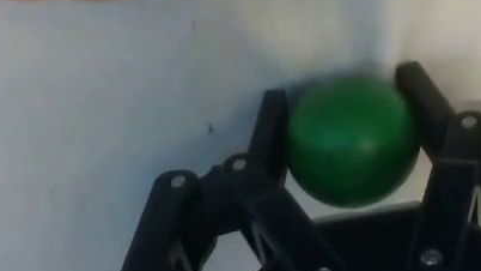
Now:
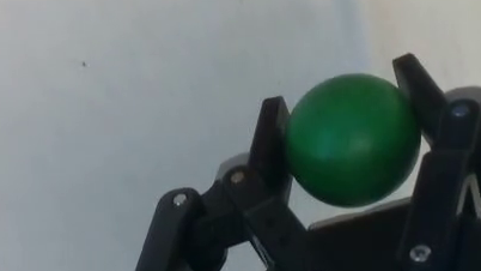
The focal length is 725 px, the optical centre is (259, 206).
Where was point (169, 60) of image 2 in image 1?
[82, 202]
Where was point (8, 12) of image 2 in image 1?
out of view
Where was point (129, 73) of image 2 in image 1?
[15, 216]
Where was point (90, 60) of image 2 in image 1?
out of view
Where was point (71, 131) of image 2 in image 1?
out of view
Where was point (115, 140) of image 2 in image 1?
out of view
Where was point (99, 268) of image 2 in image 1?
out of view
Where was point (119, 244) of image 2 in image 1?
out of view
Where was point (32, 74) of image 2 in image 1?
out of view
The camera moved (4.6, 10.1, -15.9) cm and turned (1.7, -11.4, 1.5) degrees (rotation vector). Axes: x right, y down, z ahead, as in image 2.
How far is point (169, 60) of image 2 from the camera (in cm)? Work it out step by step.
In image 1: (82, 202)
Lens distortion: small
Corrected for the turn = (82, 202) rotated by (-1.7, 11.4, -1.5) degrees = (230, 226)
Shift in y = 226 - 60 = 166 px
Pixels from centre = 226 - 206 = 20 px
Depth = (focal length · move down - pixels from centre · move ahead) / shift = (725 · 10.1 - 20 · (-15.9)) / 166 = (7322.5 - (-318)) / 166 = 7640.5 / 166 = 46.0 cm
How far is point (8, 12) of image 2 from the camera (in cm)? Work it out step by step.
In image 1: out of view, so can't triangulate
Estimated depth ≈ 45.4 cm
